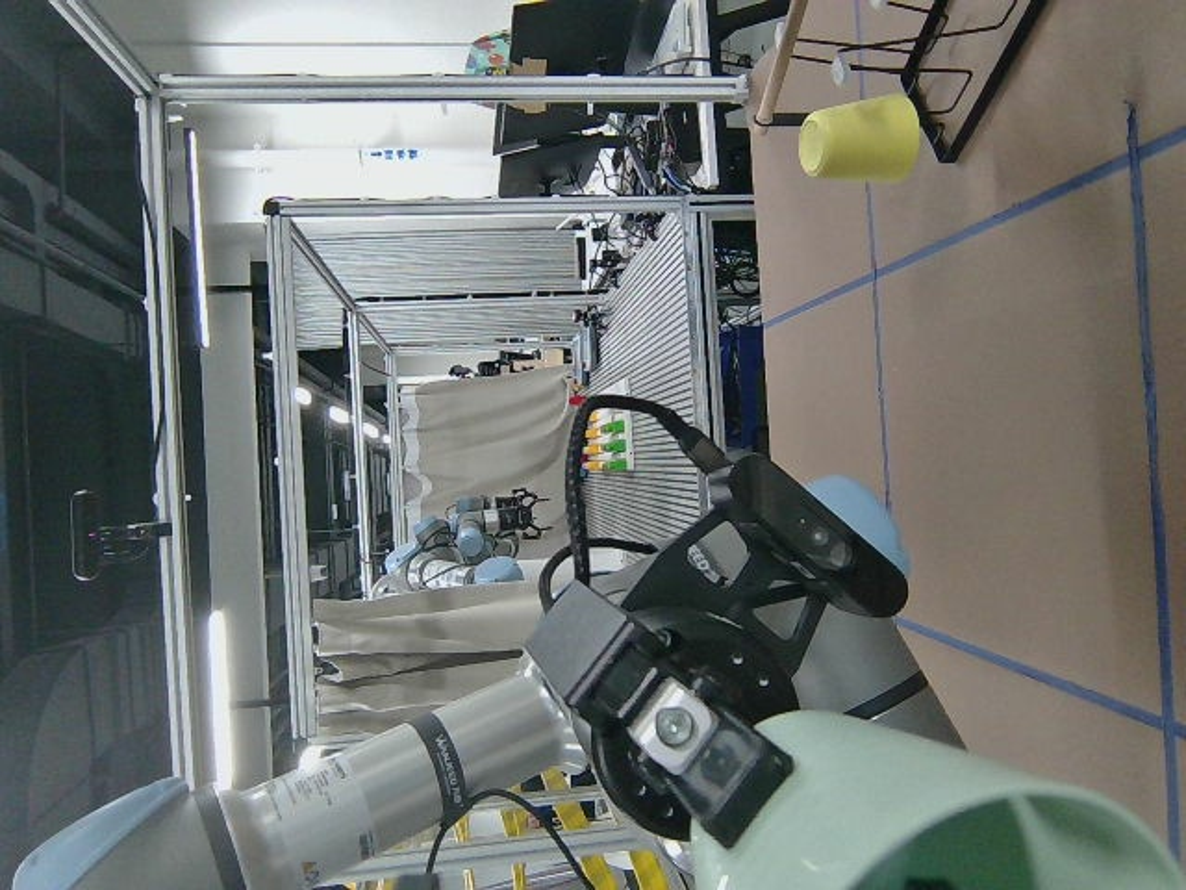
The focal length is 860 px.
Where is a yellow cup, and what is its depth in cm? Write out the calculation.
Pixel: (858, 139)
Endpoints: (799, 138), (918, 138)
Size in the image = 918 - 799 = 119 px
True size ≈ 10.0 cm
Distance = focal length × true size / size in the image = 860 × 10.0 / 119 = 72.3 cm
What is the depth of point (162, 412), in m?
1.255
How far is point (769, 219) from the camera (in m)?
1.336
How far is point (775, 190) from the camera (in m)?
1.300
